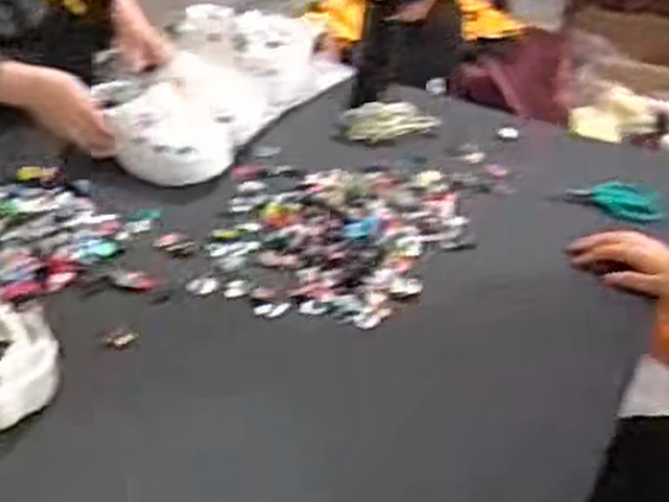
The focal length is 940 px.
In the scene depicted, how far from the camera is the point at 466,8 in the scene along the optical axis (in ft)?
8.993

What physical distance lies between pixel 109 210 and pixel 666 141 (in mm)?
1468

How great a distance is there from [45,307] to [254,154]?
46.7 centimetres

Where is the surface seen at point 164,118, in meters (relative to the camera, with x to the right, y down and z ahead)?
(-0.242, -0.190, 1.319)

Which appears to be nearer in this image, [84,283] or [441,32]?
[84,283]

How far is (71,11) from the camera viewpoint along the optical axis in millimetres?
1425

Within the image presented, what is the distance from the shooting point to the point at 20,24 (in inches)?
52.03

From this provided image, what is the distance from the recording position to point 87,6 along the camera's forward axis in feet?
4.791

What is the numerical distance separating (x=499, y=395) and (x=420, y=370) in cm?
9.2

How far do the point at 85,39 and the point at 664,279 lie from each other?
91.2cm

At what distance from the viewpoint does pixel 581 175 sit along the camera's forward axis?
1.409 metres

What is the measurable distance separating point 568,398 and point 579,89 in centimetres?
148.0

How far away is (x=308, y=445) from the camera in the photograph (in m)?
1.063

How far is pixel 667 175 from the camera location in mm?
1429

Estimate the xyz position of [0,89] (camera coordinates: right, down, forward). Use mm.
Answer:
(-459, -223, 1247)

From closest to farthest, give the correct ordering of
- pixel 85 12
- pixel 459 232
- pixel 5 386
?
pixel 5 386, pixel 459 232, pixel 85 12

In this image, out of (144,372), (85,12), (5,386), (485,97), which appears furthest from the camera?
(485,97)

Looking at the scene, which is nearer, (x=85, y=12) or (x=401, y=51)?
(x=85, y=12)

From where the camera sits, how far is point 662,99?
2247 millimetres

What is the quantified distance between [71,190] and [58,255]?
169 mm

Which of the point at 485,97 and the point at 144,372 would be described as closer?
the point at 144,372

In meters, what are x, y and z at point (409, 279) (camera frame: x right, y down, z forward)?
(0.090, 0.035, 1.166)

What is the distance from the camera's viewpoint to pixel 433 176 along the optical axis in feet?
4.411
